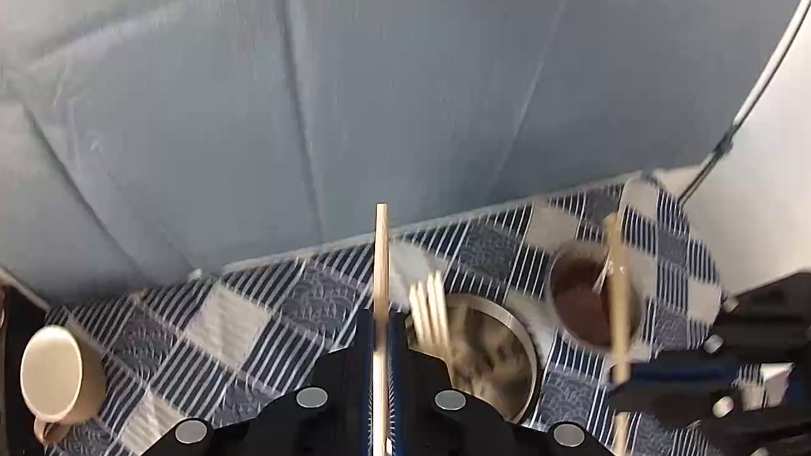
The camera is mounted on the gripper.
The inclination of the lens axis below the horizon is 56°.
